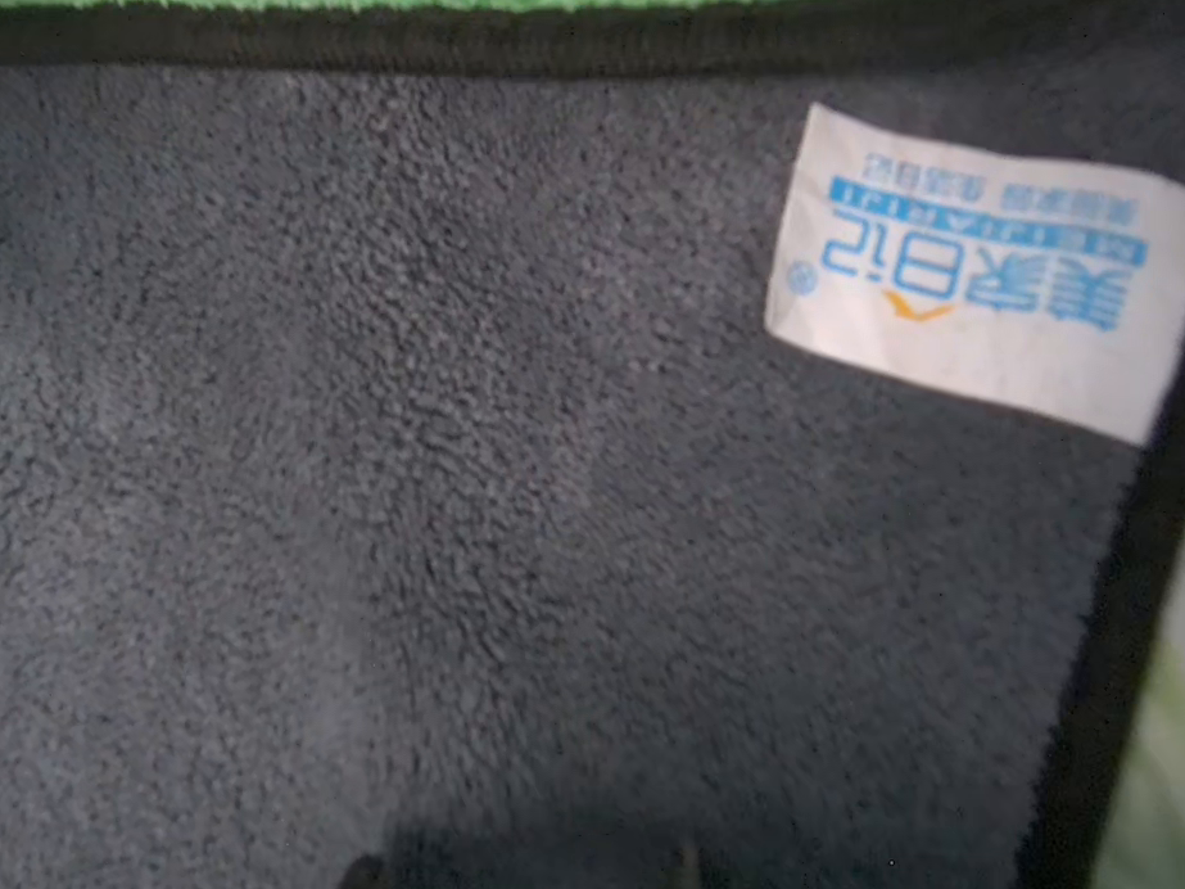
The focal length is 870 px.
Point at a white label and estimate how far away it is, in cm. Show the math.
Pixel: (981, 272)
Endpoints: (950, 392), (1014, 157)
Size in the image = √((1014 − 950)² + (392 − 157)²) = 244 px
Real size ≈ 2.6 cm
Depth = focal length × real size / size in the image = 870 × 2.6 / 244 = 9.3 cm
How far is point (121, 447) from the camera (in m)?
0.112
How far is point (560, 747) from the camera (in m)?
0.099
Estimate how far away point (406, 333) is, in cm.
10.8
